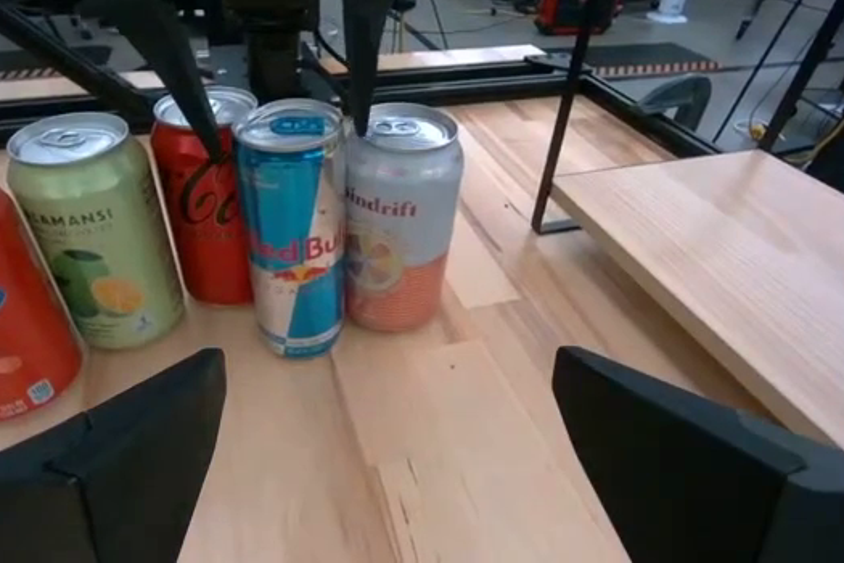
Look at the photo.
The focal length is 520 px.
Moving the pink-and-silver can @ 397,217 only sideways to close the gap with the red cola can @ 198,201, does it go left or right? Answer: left
For a narrow frame that holds only half the photo, right or left, which half should go in so the green can @ 100,226 is excluded? Answer: right
If the image were flipped horizontally, which would be further left, the pink-and-silver can @ 397,217 or the green can @ 100,226? Answer: the pink-and-silver can
